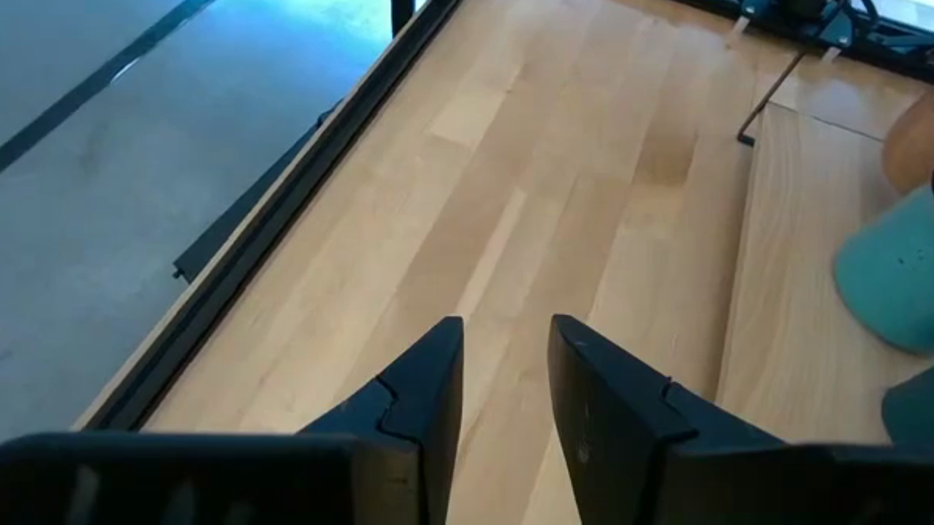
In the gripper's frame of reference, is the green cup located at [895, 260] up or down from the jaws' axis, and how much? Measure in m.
It's 0.057 meters down in the gripper's frame.
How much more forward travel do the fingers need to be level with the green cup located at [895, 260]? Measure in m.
0.195 meters.
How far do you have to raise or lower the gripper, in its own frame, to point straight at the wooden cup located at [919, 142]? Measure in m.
Jog 0.007 meters up.
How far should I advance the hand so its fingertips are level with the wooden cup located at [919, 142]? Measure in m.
Roughly 0.262 meters ahead of the tips.
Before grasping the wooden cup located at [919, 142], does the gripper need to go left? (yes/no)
no
